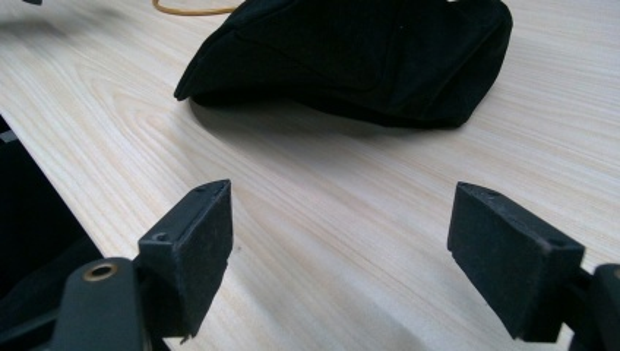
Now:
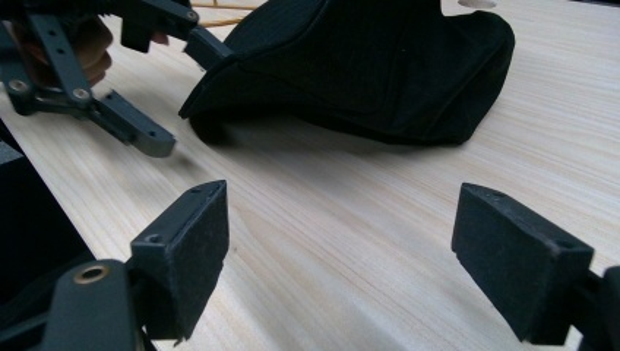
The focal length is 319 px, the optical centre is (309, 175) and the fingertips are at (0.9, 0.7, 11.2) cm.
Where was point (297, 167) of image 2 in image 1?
[293, 148]
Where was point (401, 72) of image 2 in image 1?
[398, 52]
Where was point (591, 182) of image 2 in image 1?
[588, 162]
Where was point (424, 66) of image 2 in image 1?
[422, 45]
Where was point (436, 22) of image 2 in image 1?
[435, 3]
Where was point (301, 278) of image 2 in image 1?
[299, 255]
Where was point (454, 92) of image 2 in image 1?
[451, 74]
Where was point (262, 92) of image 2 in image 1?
[258, 70]
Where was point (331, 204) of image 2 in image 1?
[328, 184]
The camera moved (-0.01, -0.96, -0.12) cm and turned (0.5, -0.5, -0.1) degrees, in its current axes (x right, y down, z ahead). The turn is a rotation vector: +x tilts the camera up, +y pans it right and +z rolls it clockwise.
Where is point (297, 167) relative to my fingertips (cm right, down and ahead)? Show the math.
In image 1: (293, 148)
Lens distortion: small
Corrected for the turn = (293, 148) rotated by (-0.5, 0.5, 0.1) degrees = (296, 151)
Disparity in y = 151 − 167 = -16 px
Pixels from centre = 151 − 175 = -24 px
Depth = (focal length × move down − pixels from centre × move ahead) / disparity = (319 × (-0.96) − (-24) × (-0.12)) / (-16) = (-306.24 − 2.88) / (-16) = -309.12 / (-16) = 19.3 cm
Right of the camera = (x − centre x) × depth / focal length = (297 − 309) × 19.3 / 319 = -0.7 cm
Down from the camera = (y − centre y) × depth / focal length = (167 − 175) × 19.3 / 319 = -0.5 cm
Offset = (right, down, depth) − fingertips = (-0.7, -0.5, 19.3) − (0.9, 0.7, 11.2) = (-1.6, -1.2, 8.1) cm
Between the fingers? no
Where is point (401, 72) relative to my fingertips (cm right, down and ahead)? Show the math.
In image 1: (398, 52)
Lens distortion: small
Corrected for the turn = (398, 52) rotated by (-0.5, 0.5, 0.1) degrees = (401, 55)
Disparity in y = 55 − 72 = -17 px
Pixels from centre = 55 − 175 = -120 px
Depth = (focal length × move down − pixels from centre × move ahead) / disparity = (319 × (-0.96) − (-120) × (-0.12)) / (-17) = (-306.24 − 14.4) / (-17) = -320.64 / (-17) = 18.9 cm
Right of the camera = (x − centre x) × depth / focal length = (401 − 309) × 18.9 / 319 = 5.5 cm
Down from the camera = (y − centre y) × depth / focal length = (72 − 175) × 18.9 / 319 = -6.1 cm
Offset = (right, down, depth) − fingertips = (5.5, -6.1, 18.9) − (0.9, 0.7, 11.2) = (4.6, -6.8, 7.7) cm
Between the fingers? no
